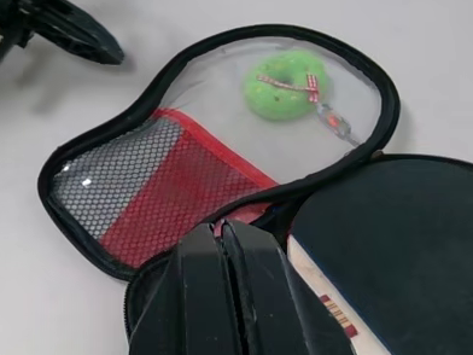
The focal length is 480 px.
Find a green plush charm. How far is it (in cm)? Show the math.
Position in the image: (282, 87)
Edges: (246, 100), (325, 73)
Size in the image = √((325 − 246)² + (100 − 73)²) = 83 px
True size ≈ 7.0 cm
Distance = focal length × true size ÷ size in the image = 480 × 7.0 ÷ 83 = 40.5 cm
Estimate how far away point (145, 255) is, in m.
0.286
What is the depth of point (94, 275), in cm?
28.2
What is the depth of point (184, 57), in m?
0.398
